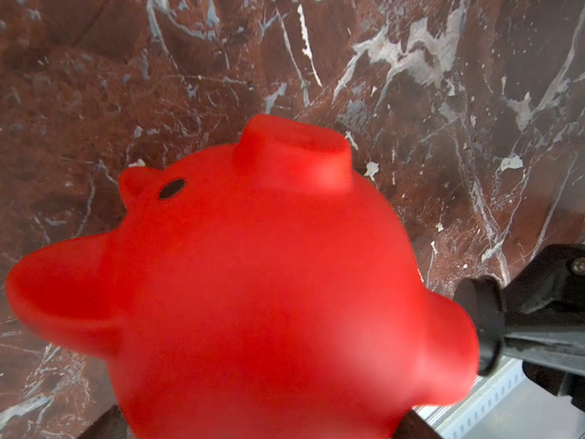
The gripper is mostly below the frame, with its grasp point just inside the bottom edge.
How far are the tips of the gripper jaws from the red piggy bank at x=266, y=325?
0.048 m

